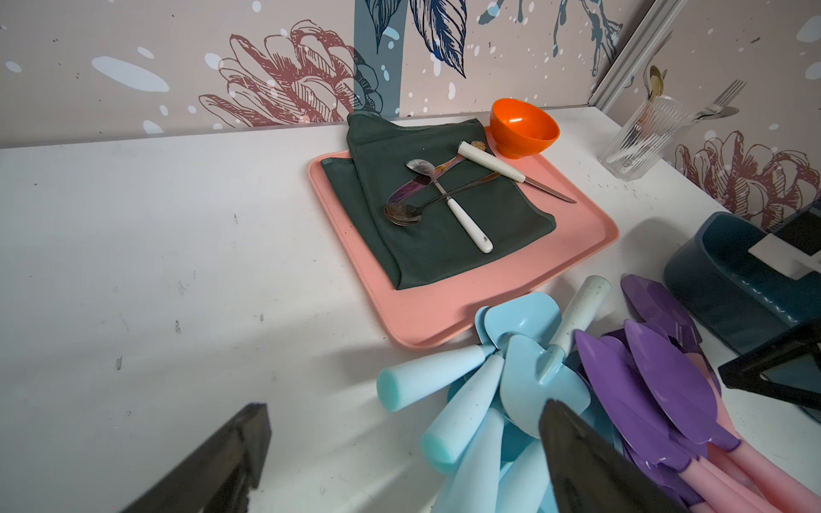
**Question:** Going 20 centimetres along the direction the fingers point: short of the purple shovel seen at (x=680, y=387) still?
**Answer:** No.

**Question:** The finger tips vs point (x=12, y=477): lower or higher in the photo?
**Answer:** Higher.

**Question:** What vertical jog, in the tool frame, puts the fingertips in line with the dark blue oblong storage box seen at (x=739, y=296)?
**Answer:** Down: 9.4 centimetres.

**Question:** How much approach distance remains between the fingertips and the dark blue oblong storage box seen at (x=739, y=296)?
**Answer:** 19.3 centimetres.

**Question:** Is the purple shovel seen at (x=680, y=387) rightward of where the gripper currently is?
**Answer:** Yes.

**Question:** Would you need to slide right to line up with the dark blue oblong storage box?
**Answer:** Yes.

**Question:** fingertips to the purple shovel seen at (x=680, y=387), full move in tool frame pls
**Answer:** Right: 25.1 centimetres, down: 13.5 centimetres, forward: 11.9 centimetres.

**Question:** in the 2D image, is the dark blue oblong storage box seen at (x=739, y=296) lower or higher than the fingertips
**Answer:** Higher.

